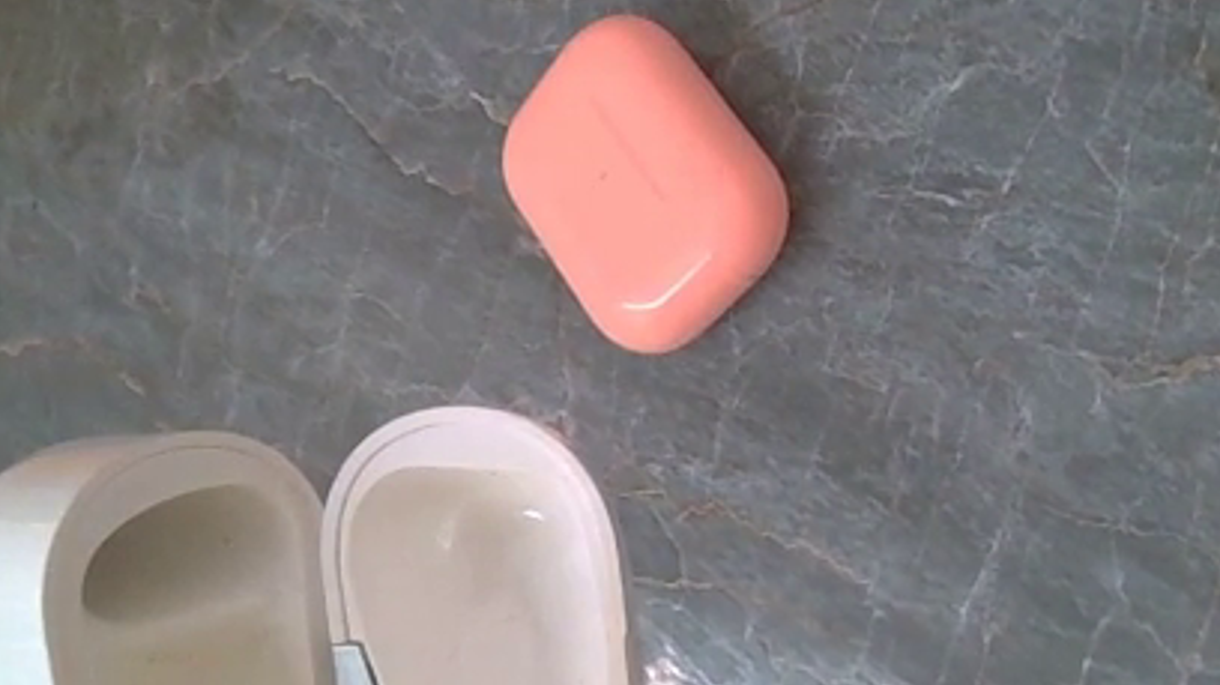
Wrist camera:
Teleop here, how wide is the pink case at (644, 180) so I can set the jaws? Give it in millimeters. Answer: 44 mm.
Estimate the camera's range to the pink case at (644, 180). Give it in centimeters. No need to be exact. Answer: 21 cm.
